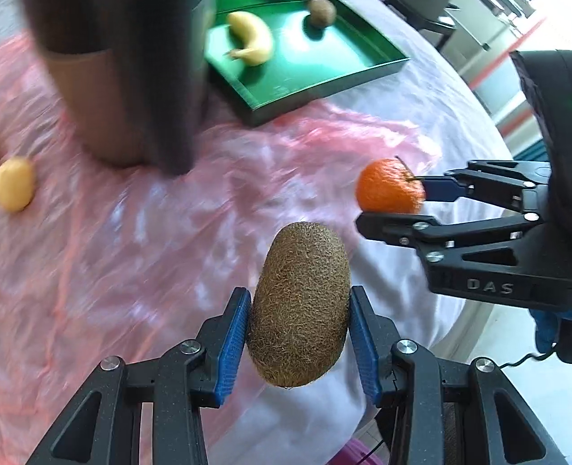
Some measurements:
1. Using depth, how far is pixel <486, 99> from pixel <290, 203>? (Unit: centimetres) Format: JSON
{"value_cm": 253.7}
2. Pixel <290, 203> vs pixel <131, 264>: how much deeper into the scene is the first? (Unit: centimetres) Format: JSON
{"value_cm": 4.7}
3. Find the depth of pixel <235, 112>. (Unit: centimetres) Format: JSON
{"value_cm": 25.4}
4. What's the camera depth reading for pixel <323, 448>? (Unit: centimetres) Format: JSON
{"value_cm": 20.3}
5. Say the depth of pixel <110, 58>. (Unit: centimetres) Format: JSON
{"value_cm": 10.1}
